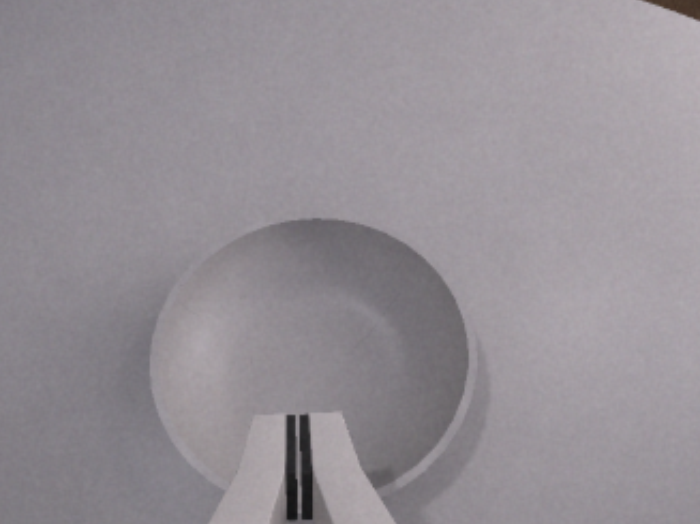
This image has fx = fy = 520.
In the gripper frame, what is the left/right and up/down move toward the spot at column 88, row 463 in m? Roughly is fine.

0.08 to the left / 0.05 down

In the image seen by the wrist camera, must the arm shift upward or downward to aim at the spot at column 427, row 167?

up

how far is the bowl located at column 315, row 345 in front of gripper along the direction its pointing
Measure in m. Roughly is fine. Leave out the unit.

0.07

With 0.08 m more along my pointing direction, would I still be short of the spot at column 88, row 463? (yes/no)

no

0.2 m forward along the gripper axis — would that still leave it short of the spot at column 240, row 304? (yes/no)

no

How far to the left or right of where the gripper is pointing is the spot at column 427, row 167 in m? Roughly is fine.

0.07 to the right

